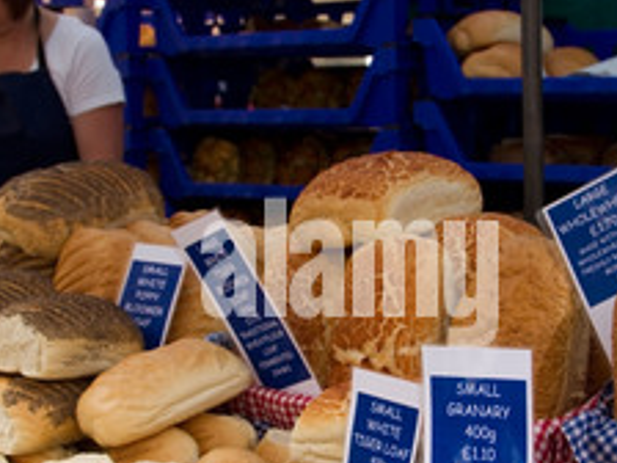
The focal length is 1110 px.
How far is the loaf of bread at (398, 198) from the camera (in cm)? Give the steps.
Endpoints: (288, 227), (477, 179)
Real size: about 31.3 cm
Size in pixels = sqrt((477 - 288)^2 + (227 - 179)^2) = 195 px
Depth = focal length * real size / size in pixels = 1110 * 31.3 / 195 = 178.2 cm
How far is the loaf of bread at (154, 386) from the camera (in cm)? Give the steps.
Endpoints: (77, 426), (237, 354)
Real size: about 26.5 cm
Size in pixels = sqrt((237 - 77)^2 + (426 - 354)^2) = 175 px
Depth = focal length * real size / size in pixels = 1110 * 26.5 / 175 = 168.1 cm
